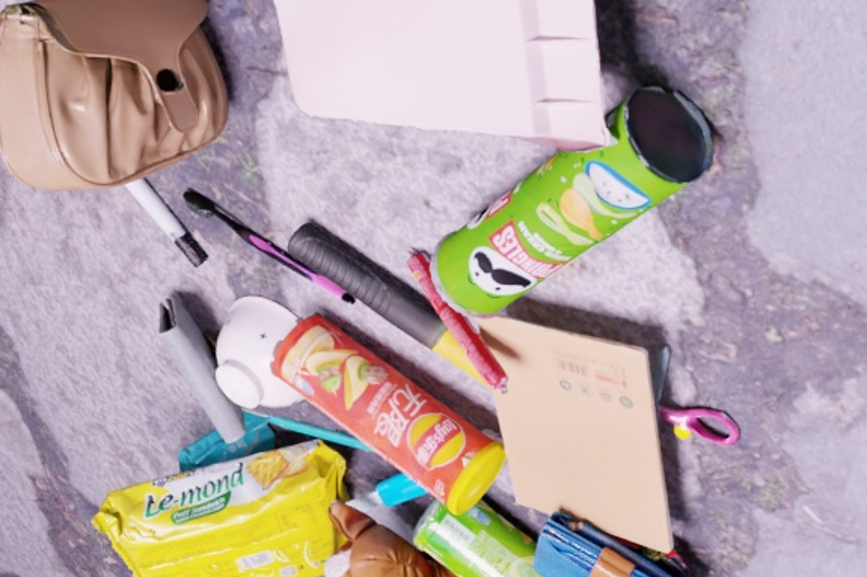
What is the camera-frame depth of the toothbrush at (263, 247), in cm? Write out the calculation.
Opposite edges: (184, 192), (355, 301)
Actual size across the line of sight: about 17.8 cm
Size in pixels = sqrt((355 - 184)^2 + (301 - 192)^2) = 203 px
Focal length: about 1380 px
Distance from the camera = focal length * actual size / size in pixels = 1380 * 17.8 / 203 = 121.0 cm
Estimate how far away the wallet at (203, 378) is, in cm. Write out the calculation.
Opposite edges: (162, 301), (238, 439)
Actual size across the line of sight: about 15.1 cm
Size in pixels = sqrt((238 - 162)^2 + (439 - 301)^2) = 158 px
Distance from the camera = focal length * actual size / size in pixels = 1380 * 15.1 / 158 = 131.9 cm
